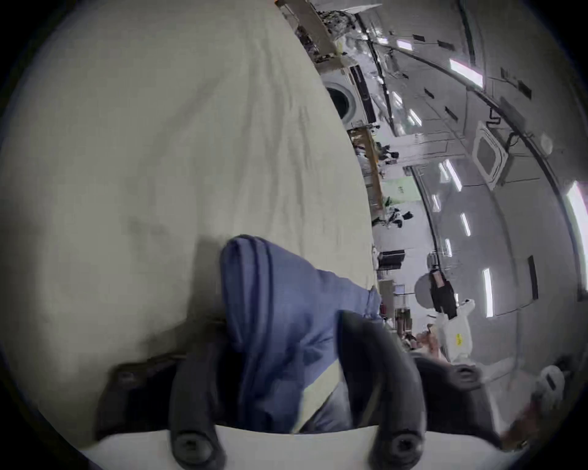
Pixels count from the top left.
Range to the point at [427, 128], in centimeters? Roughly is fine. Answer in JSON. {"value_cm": 504}
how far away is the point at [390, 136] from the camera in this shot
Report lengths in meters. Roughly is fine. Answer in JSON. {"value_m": 5.73}
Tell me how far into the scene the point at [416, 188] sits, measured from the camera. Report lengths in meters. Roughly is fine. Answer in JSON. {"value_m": 4.61}
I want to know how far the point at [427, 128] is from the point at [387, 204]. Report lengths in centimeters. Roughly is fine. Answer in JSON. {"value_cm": 508}
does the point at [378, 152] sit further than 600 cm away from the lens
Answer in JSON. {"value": false}
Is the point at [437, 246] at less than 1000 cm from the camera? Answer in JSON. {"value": true}
